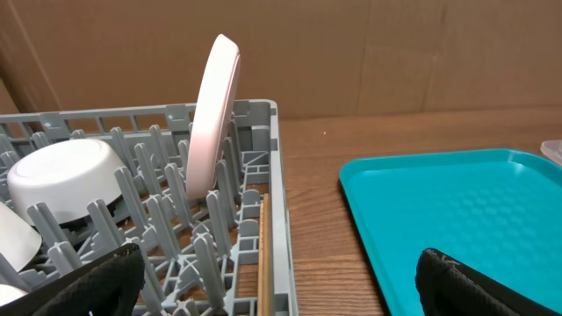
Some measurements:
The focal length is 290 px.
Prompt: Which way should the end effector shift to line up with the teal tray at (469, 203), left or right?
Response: right

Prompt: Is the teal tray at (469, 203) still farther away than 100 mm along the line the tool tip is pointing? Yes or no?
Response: yes

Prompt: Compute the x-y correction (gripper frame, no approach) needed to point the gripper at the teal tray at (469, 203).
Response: 234 mm to the right, 133 mm down

